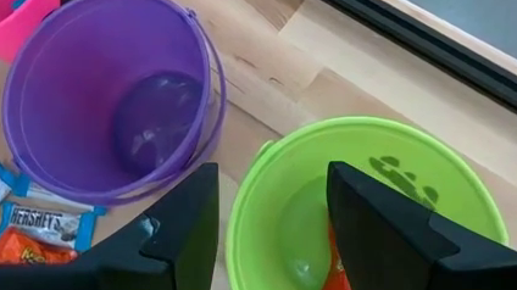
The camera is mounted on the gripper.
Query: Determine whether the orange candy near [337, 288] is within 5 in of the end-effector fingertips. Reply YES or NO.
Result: NO
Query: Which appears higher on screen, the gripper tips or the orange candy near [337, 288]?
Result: the gripper tips
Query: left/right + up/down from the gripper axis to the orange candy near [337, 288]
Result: right by 2.3 in, down by 6.7 in
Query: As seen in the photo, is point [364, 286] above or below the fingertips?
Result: below
